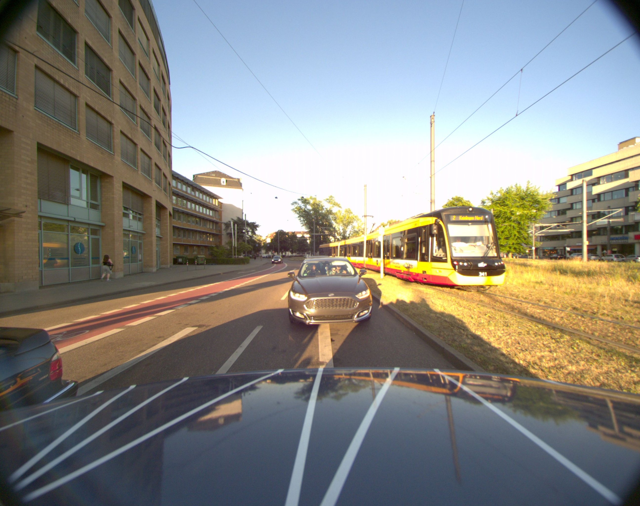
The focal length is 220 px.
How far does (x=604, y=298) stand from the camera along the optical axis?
309 inches

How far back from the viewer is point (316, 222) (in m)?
70.5

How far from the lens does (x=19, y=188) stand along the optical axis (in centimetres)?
962

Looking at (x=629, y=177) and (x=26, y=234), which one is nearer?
(x=26, y=234)

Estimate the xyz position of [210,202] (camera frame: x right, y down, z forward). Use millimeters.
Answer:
(-26529, -12488, 53640)

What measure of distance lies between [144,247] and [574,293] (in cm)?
2824

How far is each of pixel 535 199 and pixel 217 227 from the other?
70.5 meters

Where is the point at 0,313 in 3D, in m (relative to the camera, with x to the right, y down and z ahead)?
(-10.01, 1.80, 7.00)

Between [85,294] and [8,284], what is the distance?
267 cm

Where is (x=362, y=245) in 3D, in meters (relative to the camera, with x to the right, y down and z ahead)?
(4.02, -0.95, 21.74)

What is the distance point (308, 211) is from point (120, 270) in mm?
56605

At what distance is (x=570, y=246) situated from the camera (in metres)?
61.6

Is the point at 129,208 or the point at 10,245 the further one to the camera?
the point at 129,208

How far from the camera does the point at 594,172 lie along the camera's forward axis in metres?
52.9

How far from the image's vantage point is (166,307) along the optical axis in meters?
7.83

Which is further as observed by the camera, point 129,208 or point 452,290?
point 129,208

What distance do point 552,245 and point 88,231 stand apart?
107943 mm

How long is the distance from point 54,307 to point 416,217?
15118 mm

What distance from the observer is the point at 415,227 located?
34.6ft

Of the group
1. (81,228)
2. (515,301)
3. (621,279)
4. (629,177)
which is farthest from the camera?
(629,177)

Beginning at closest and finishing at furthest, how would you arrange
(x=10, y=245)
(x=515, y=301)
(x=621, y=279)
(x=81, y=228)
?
(x=515, y=301) → (x=10, y=245) → (x=621, y=279) → (x=81, y=228)

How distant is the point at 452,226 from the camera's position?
8970 millimetres

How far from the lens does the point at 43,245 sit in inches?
439
